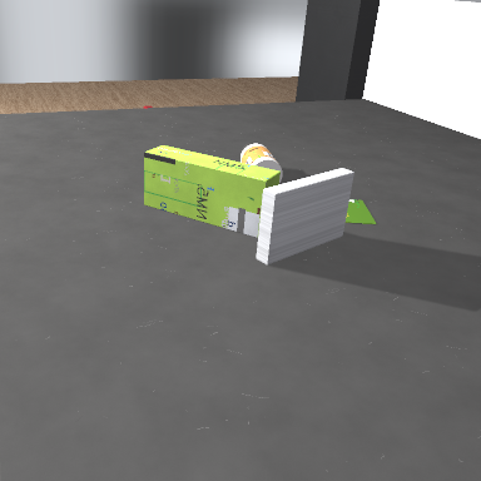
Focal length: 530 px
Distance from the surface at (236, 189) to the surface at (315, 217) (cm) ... 10.2
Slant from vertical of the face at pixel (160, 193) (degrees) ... 0
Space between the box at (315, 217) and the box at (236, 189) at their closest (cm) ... 3.6
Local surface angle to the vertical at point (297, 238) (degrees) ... 0
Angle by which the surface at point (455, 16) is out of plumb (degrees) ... 0
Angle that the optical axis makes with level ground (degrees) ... 26
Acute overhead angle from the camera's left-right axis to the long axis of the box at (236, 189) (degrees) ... 27
